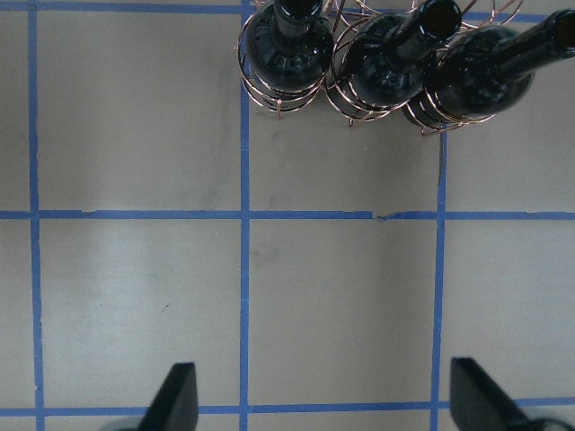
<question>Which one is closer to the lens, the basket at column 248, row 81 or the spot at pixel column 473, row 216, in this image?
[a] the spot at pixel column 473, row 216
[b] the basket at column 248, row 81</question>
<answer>[b]</answer>
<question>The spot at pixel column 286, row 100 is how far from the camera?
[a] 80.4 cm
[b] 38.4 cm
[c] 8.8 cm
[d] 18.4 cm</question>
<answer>[b]</answer>
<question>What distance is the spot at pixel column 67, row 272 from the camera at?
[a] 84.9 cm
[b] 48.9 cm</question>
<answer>[b]</answer>
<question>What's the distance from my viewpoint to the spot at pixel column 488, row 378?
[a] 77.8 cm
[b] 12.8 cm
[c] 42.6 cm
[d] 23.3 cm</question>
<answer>[b]</answer>
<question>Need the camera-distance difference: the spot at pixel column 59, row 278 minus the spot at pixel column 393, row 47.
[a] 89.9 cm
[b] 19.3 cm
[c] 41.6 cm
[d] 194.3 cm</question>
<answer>[b]</answer>
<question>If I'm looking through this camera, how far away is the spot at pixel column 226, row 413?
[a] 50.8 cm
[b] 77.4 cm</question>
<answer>[a]</answer>
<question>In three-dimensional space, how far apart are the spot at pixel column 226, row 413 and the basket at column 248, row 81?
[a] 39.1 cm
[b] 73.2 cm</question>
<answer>[a]</answer>
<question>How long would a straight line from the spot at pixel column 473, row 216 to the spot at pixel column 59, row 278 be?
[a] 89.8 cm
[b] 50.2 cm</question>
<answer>[b]</answer>
